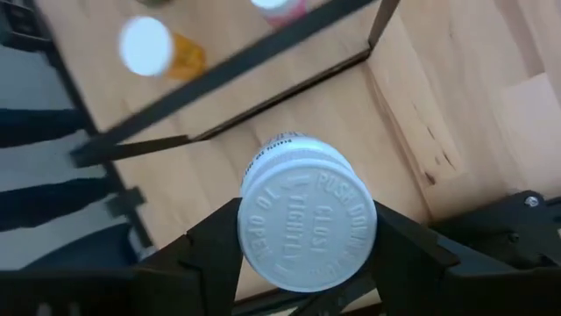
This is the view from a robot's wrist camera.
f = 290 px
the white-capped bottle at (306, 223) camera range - 0.09 meters
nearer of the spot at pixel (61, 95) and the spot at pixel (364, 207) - the spot at pixel (364, 207)
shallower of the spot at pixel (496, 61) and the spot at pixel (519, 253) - the spot at pixel (519, 253)
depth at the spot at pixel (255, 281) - 0.36 meters
